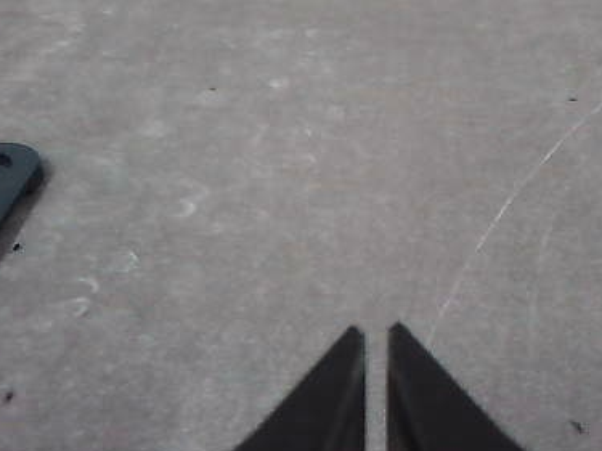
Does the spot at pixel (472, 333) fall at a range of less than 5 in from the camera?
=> Nope.
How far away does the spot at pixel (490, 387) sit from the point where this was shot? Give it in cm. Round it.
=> 26
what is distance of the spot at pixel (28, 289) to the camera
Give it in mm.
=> 313
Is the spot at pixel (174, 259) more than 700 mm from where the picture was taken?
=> Nope.
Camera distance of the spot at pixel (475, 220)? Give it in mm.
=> 345
